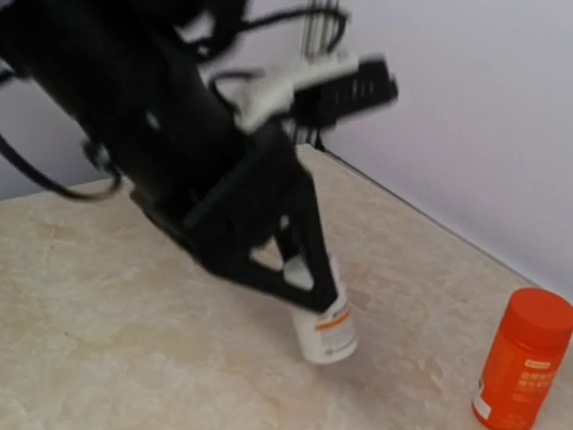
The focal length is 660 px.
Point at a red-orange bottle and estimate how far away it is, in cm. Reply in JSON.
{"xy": [538, 322], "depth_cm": 44.6}
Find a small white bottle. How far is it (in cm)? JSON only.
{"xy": [327, 337], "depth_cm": 37.0}
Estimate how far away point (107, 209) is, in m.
0.70
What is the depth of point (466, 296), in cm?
65.8
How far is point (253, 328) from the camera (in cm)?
56.3
